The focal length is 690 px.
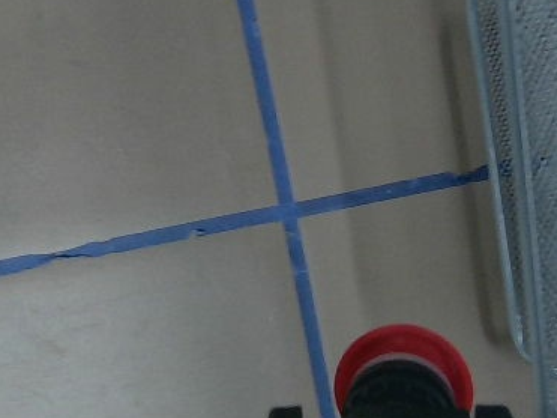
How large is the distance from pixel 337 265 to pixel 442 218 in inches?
2.89

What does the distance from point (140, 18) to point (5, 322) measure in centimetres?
21.2

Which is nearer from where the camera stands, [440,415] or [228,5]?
[440,415]

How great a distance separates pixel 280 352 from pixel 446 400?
301 mm

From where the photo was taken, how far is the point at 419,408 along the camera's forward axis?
15.0cm

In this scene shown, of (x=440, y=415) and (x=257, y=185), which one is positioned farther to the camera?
(x=257, y=185)

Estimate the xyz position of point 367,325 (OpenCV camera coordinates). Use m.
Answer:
(0.058, 0.076, 0.450)

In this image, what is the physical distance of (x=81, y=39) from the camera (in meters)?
0.435

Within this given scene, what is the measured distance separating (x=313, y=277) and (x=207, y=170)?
9.5 centimetres

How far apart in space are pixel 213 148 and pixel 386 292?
0.143 m

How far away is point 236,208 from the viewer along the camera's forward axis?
1.456ft

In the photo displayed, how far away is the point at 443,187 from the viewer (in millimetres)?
433

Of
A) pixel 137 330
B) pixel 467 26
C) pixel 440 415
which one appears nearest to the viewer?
pixel 440 415

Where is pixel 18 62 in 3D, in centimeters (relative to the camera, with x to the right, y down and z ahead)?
(-15.9, -9.0, 44.0)

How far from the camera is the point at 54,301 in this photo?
0.461 meters

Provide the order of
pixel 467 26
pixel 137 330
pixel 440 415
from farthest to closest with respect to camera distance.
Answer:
pixel 137 330 > pixel 467 26 > pixel 440 415

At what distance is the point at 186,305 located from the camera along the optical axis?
0.455 m

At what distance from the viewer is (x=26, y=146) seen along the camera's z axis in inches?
17.60

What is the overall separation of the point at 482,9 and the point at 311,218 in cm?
16.6

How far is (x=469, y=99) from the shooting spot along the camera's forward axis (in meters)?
0.423

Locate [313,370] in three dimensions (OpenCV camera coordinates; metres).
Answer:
(0.023, 0.106, 0.456)

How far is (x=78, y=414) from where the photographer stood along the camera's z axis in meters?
0.471
